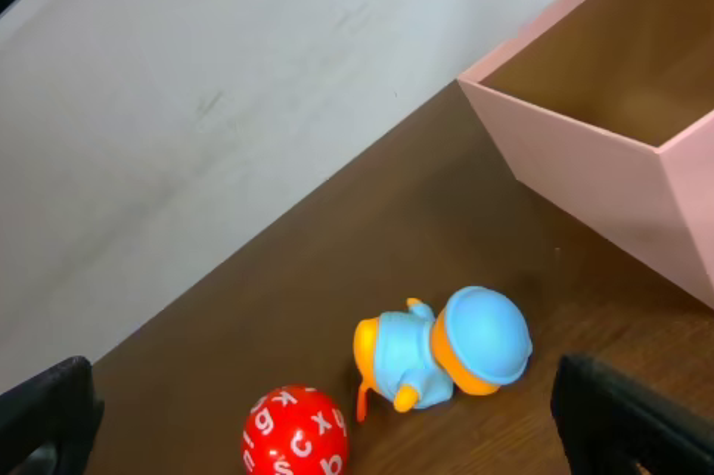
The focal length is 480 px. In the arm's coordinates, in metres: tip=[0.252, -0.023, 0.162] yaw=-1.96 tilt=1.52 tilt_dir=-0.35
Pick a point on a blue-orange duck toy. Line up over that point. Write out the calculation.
Blue-orange duck toy: at (422, 351)
Going straight down, the gripper lands: below the image
Gap right in the image ≈ -0.035 m
Gap up in the image ≈ 0.134 m
Image right, in the arm's axes = (cos(yaw), sin(yaw)) = (cos(-1.96), sin(-1.96)) = (-0.379, -0.925)
Image up, in the arm's axes = (-sin(yaw), cos(yaw)) = (0.925, -0.379)
Move = gap right × image right + gap up × image up = -0.035 × (-0.379, -0.925) + 0.134 × (0.925, -0.379) = (0.137, -0.018) m
New position = tip + move = (0.252, -0.023) + (0.137, -0.018) = (0.389, -0.041) m
Length of the move = √(0.137² + (-0.018)²) = 0.138 m
Already lined up (within 0.02 m)? 0.138 ≥ 0.02, so no
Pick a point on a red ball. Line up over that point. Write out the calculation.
Red ball: at (294, 430)
Going straight down, the gripper lands: below the image
Gap right in the image ≈ -0.112 m
Gap up in the image ≈ 0.103 m
Image right, in the arm's axes = (cos(yaw), sin(yaw)) = (cos(-1.96), sin(-1.96)) = (-0.379, -0.925)
Image up, in the arm's axes = (-sin(yaw), cos(yaw)) = (0.925, -0.379)
Move = gap right × image right + gap up × image up = -0.112 × (-0.379, -0.925) + 0.103 × (0.925, -0.379) = (0.138, 0.065) m
New position = tip + move = (0.252, -0.023) + (0.138, 0.065) = (0.390, 0.042) m
Length of the move = √(0.138² + 0.065²) = 0.153 m
Already lined up (within 0.02 m)? 0.153 ≥ 0.02, so no
